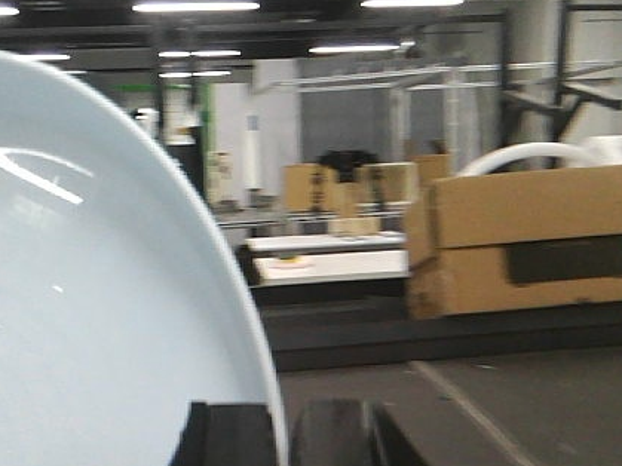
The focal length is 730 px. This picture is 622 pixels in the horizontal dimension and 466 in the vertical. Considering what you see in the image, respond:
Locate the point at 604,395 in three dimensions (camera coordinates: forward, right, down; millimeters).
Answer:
(1150, 450, 250)

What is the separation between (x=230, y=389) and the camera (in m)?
0.152

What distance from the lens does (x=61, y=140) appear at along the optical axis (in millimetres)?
165

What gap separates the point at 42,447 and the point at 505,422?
1006mm

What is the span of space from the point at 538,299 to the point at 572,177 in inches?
11.16

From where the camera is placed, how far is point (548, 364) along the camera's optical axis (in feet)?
4.396

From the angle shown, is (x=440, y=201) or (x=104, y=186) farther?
(x=440, y=201)

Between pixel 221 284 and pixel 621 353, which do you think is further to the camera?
pixel 621 353

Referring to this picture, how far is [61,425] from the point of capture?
0.158 metres

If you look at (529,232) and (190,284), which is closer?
(190,284)

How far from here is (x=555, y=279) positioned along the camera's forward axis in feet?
4.760

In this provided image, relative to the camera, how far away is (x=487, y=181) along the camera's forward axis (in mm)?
1264

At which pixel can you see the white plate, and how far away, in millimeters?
(0,349), 164 millimeters

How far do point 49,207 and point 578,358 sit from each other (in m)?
1.328

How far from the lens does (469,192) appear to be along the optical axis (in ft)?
4.284

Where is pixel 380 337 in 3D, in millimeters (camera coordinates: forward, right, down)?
(1384, 131, 197)

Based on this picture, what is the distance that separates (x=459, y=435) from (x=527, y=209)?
1.580 feet

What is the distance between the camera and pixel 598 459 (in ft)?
3.009
